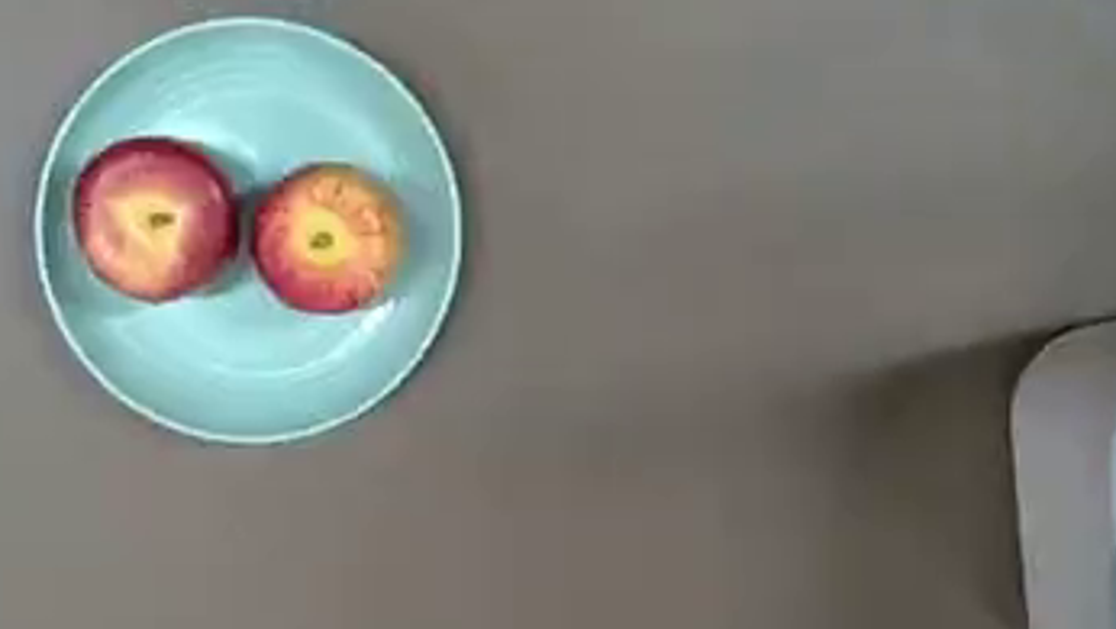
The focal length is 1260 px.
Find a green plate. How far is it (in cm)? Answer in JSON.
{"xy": [227, 366], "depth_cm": 60.7}
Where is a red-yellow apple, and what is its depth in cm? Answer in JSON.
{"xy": [156, 204], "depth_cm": 53.5}
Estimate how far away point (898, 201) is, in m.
0.629
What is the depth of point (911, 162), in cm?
62.7
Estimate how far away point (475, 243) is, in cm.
62.0
